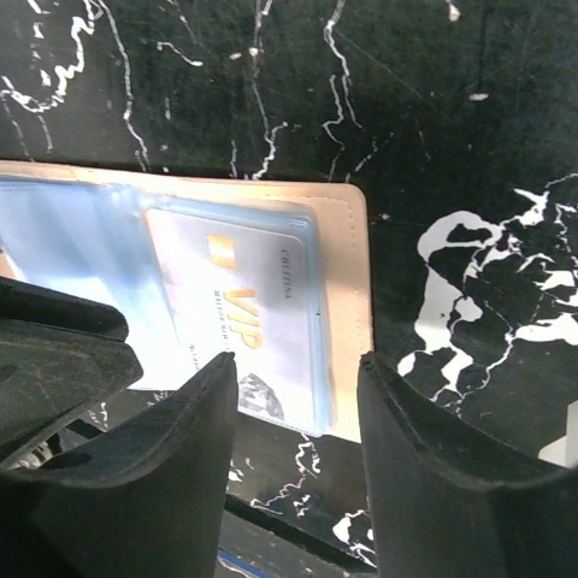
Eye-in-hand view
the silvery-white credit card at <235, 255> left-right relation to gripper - left
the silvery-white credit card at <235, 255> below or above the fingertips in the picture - above
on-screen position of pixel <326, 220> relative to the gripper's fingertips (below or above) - above
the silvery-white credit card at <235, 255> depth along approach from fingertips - 0.035 m
